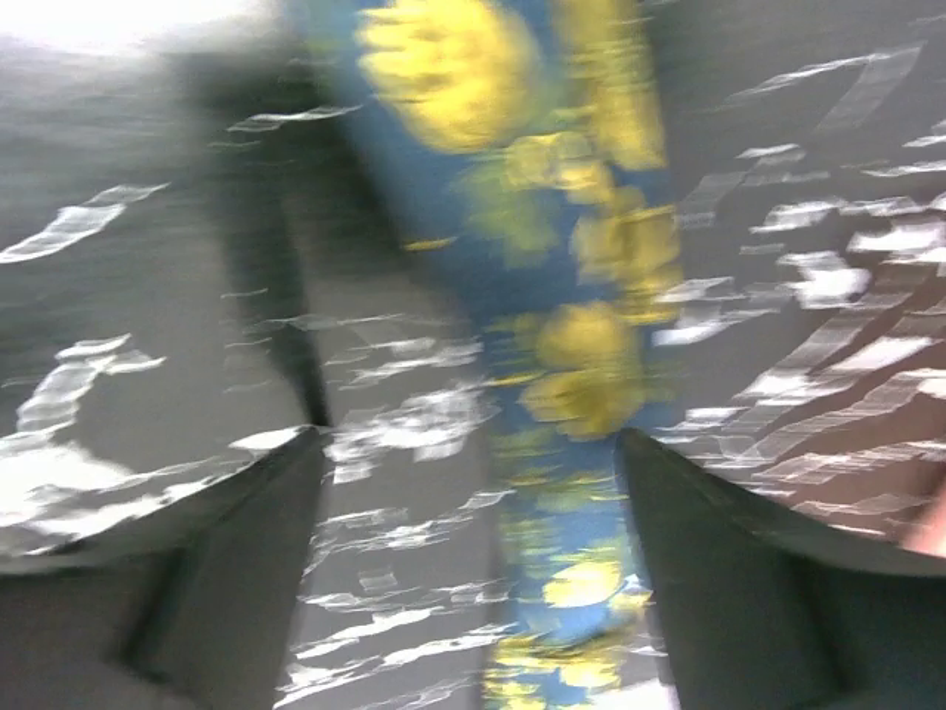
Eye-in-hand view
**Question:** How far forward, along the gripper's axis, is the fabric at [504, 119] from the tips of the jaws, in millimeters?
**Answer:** 18 mm

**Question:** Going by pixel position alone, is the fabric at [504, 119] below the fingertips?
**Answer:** no

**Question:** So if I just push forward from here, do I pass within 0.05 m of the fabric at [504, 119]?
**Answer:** no

